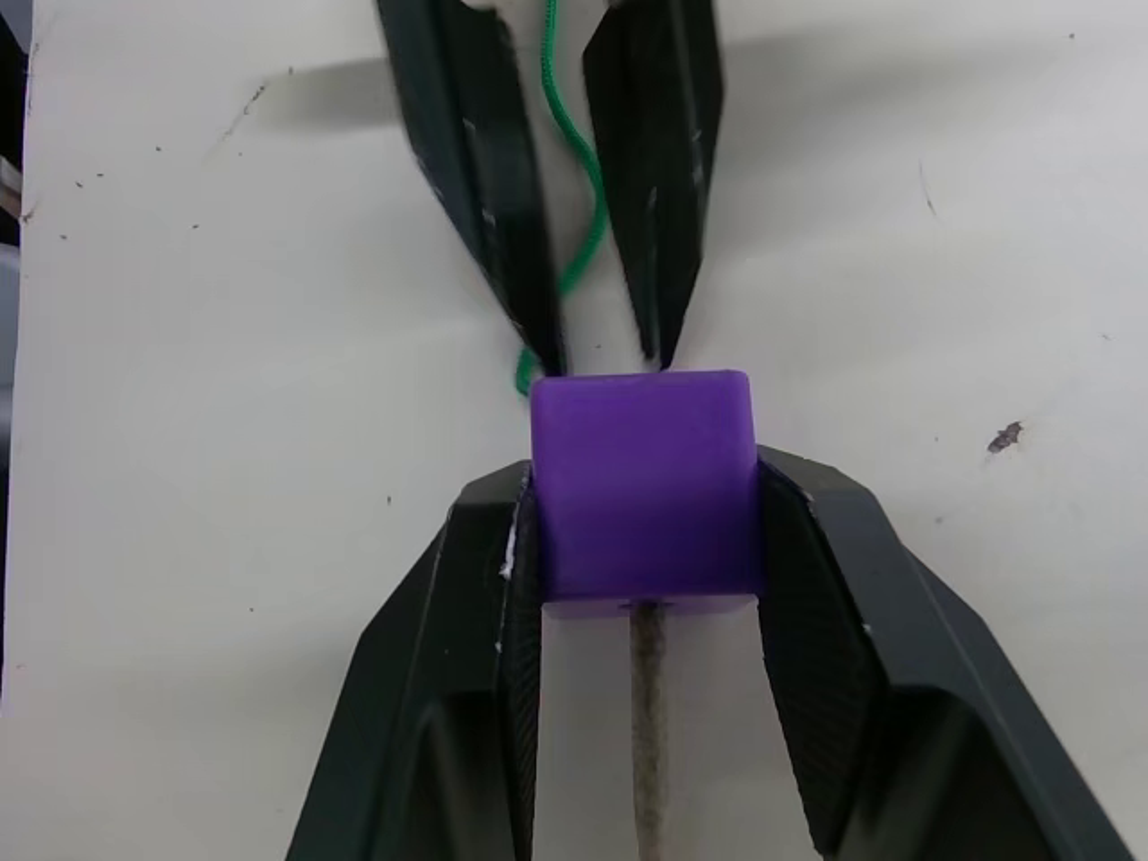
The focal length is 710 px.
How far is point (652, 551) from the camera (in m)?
0.083
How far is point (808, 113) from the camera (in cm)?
13.3
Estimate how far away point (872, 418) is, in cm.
11.4
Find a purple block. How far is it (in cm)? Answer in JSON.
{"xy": [644, 508], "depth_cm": 8.4}
